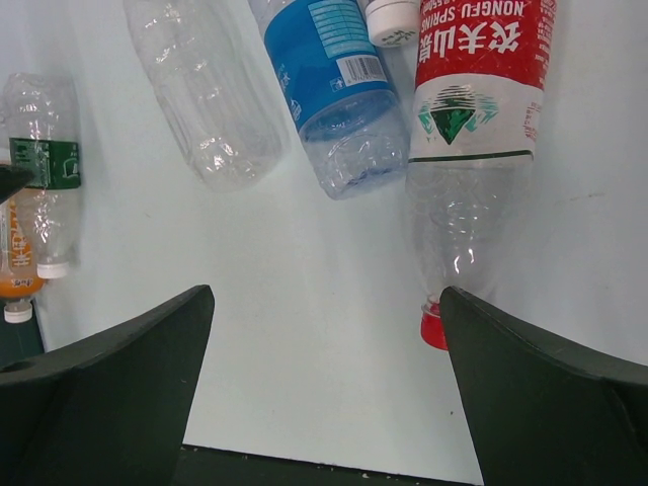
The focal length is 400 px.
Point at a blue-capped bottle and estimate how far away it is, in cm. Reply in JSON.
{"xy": [336, 86], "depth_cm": 21.4}
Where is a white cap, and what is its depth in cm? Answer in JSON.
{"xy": [55, 270], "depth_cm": 46.6}
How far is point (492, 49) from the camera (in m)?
0.171
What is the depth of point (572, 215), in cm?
21.4
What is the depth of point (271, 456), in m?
0.367
